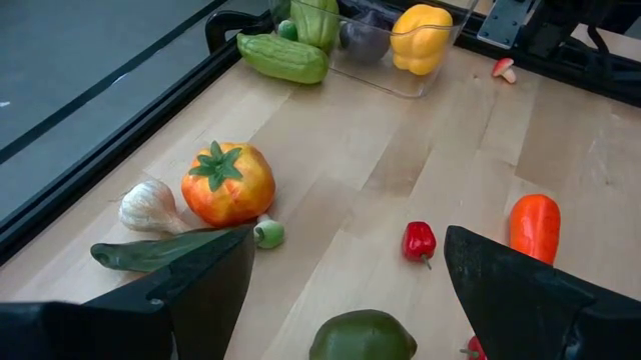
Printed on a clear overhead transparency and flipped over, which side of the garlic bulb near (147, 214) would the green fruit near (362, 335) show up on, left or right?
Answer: left
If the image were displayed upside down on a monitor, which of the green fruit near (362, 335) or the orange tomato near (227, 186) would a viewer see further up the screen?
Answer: the green fruit
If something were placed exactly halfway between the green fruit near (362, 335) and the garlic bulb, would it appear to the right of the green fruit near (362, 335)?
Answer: no
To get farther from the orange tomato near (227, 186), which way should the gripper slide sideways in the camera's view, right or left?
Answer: right
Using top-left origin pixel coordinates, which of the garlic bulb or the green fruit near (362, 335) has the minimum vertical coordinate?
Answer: the garlic bulb
